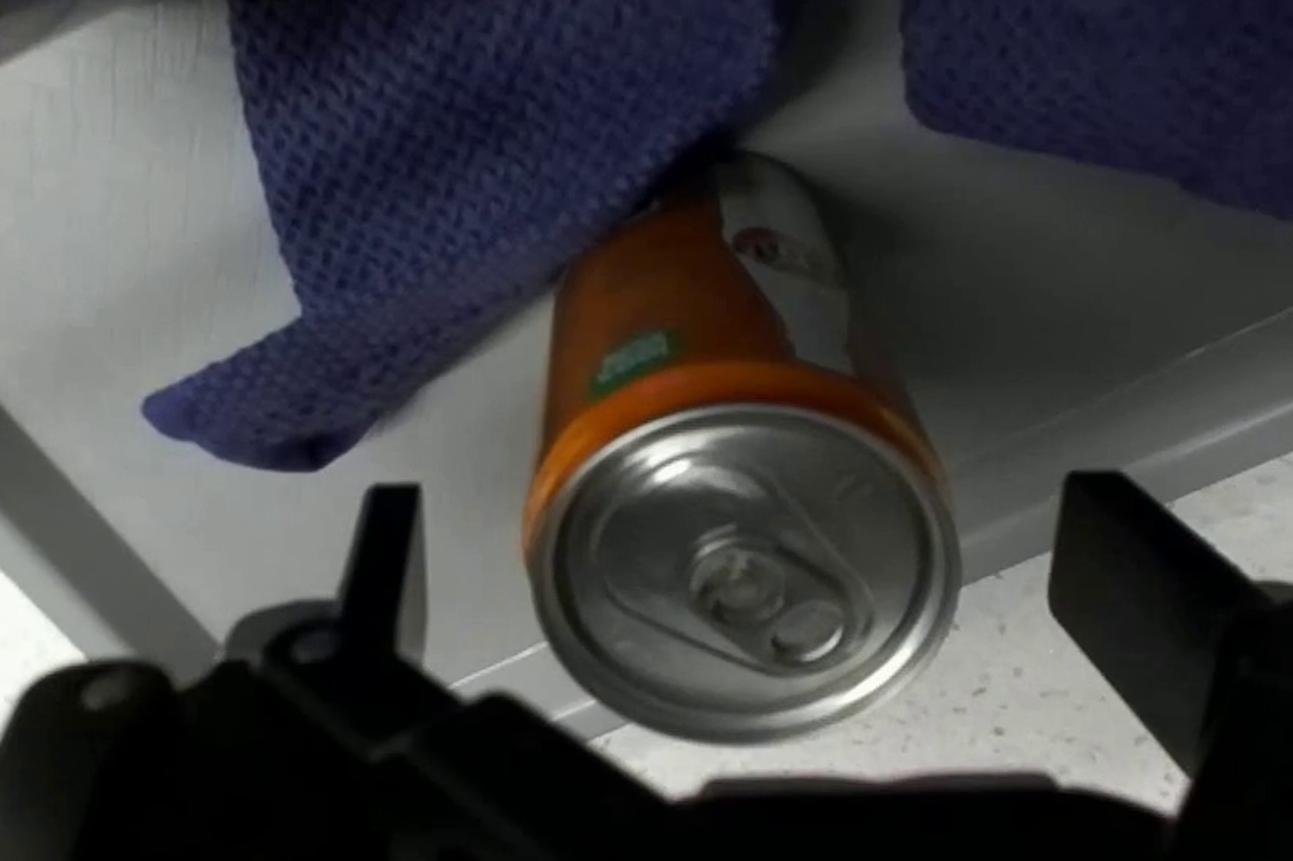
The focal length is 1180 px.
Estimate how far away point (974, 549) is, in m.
0.253
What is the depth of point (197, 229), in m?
0.247
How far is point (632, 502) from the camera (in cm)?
14.8
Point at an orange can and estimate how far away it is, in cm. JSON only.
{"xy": [743, 469], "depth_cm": 14.5}
